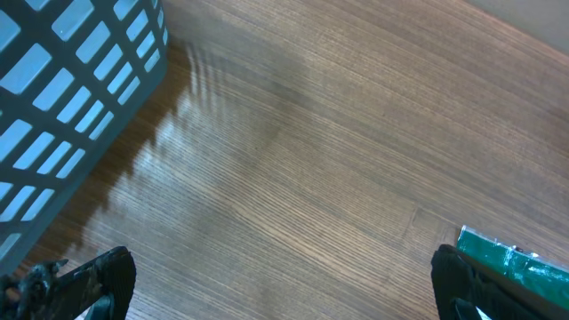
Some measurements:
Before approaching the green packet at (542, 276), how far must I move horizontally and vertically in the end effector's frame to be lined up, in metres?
0.261 metres right / 0.159 metres down

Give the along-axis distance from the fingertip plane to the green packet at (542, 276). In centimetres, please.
13.8 centimetres

